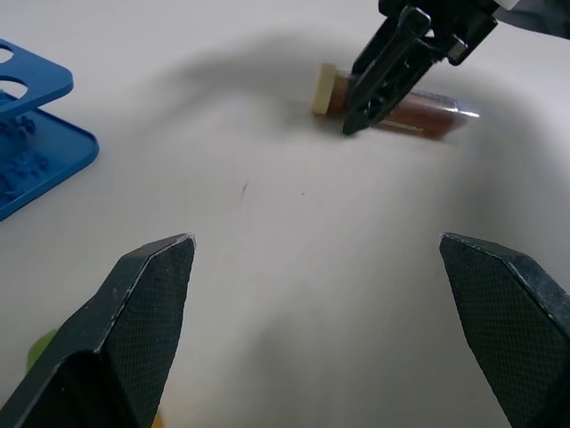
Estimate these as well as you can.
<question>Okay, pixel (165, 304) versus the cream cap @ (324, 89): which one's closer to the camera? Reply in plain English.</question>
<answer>When pixel (165, 304) and the cream cap @ (324, 89) are compared by distance to the camera, the closer is pixel (165, 304).</answer>
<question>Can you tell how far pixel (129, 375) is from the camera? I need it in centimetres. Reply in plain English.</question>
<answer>Pixel (129, 375) is at a depth of 6.2 centimetres.</answer>
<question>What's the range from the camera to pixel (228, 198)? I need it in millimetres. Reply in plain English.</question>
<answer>Pixel (228, 198) has a depth from the camera of 173 millimetres.</answer>
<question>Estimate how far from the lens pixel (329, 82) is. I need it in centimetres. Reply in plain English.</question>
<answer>In camera coordinates, pixel (329, 82) has a depth of 22.9 centimetres.</answer>
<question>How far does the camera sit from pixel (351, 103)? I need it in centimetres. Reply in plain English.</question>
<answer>Along the camera's viewing axis, pixel (351, 103) is 21.5 centimetres out.</answer>
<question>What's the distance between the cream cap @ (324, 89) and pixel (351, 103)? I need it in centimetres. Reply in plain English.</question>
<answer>Measured in 3D, the distance from the cream cap @ (324, 89) to pixel (351, 103) is 2.6 centimetres.</answer>
